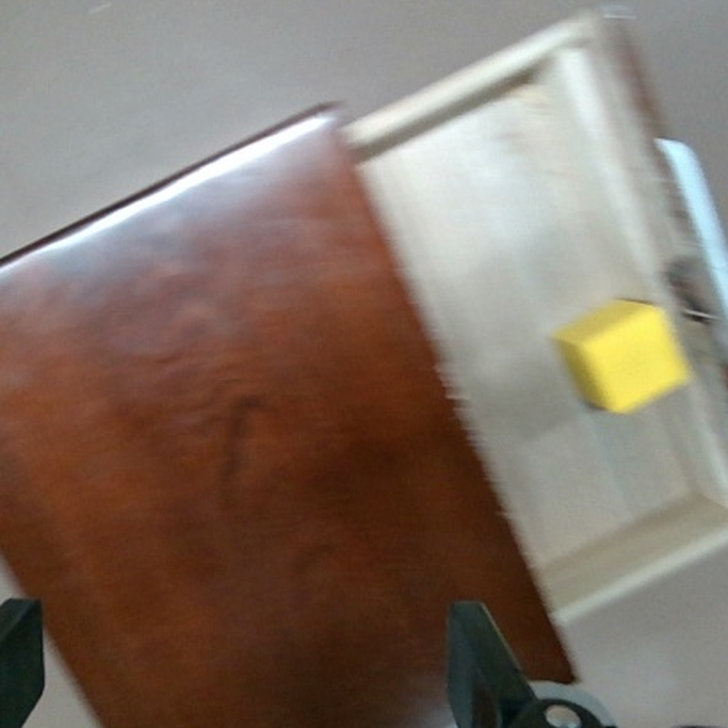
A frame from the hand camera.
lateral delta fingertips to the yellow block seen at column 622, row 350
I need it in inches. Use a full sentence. The lateral move that lines the hand up with the yellow block seen at column 622, row 350 is 8.1 inches right.
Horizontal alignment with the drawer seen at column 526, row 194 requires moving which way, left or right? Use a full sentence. In this image, the drawer seen at column 526, row 194 sits on the gripper's right.
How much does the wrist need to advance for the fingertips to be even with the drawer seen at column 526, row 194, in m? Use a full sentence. The gripper's remaining advance to be level with the drawer seen at column 526, row 194 is 0.274 meters.
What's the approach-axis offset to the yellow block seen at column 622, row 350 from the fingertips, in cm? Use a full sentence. The approach depth from the fingertips to the yellow block seen at column 622, row 350 is about 24.4 centimeters.
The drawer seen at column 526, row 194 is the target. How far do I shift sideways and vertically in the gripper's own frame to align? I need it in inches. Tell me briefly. Shift 6.2 inches right and 5.5 inches up.
